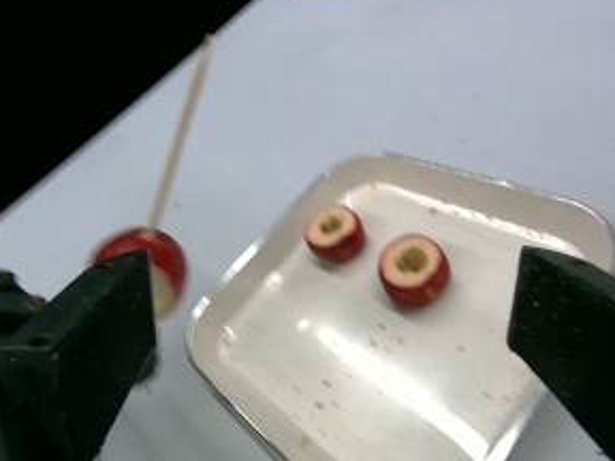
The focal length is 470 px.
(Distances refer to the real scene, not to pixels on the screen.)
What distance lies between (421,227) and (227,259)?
117 millimetres

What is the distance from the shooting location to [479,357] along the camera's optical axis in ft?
0.590

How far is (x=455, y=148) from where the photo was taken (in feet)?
0.870

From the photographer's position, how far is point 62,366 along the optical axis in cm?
6.2

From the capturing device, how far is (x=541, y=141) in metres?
0.244

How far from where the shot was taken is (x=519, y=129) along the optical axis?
10.07 inches

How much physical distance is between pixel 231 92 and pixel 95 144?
172 millimetres

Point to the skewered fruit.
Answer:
[169, 257]

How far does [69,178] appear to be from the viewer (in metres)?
0.460

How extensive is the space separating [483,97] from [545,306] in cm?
22.4

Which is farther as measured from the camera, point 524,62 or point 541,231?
point 524,62

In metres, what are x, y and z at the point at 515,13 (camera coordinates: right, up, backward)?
(0.145, 0.151, -0.330)

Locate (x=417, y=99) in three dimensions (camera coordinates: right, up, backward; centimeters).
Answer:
(7.2, 8.7, -31.1)

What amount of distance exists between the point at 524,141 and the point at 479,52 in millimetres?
100

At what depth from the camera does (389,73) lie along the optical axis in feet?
1.133

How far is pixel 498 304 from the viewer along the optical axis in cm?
19.1

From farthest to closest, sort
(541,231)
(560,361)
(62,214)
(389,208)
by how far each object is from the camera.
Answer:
(62,214), (389,208), (541,231), (560,361)

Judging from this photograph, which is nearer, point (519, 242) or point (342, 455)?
point (342, 455)
